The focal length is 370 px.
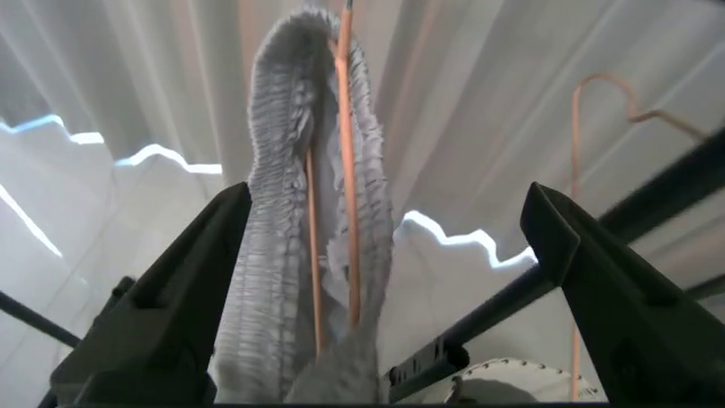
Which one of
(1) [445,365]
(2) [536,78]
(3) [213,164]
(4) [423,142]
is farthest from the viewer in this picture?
(3) [213,164]

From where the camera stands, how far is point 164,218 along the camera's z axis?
47.00 inches

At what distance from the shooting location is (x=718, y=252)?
112.1 centimetres

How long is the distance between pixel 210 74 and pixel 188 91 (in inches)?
5.20

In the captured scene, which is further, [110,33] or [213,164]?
[213,164]

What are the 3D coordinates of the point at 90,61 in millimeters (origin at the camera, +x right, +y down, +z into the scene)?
(-749, -395, 1012)

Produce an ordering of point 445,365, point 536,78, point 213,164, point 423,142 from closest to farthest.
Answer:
point 445,365 < point 536,78 < point 423,142 < point 213,164

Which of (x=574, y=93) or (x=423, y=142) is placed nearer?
(x=574, y=93)

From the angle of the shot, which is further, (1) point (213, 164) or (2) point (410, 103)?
(1) point (213, 164)

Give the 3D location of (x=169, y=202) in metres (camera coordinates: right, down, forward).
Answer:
(-0.636, -0.004, 1.228)

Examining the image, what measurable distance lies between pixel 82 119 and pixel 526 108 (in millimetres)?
1387

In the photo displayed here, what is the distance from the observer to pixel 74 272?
1051 mm

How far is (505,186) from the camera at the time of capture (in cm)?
109.0

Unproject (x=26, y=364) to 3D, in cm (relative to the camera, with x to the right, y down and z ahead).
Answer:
(-82.9, 40.2, 90.5)

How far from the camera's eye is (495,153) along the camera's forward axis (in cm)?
99.6

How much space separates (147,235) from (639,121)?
137.6 cm

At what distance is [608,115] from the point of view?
833mm

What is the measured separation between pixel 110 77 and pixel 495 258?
1.378 m

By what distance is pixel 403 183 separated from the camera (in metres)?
1.122

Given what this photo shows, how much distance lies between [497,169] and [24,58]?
1.413 meters

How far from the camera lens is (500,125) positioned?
91.9 centimetres

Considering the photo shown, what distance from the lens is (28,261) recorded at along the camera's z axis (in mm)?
1043

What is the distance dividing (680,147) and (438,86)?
0.582m
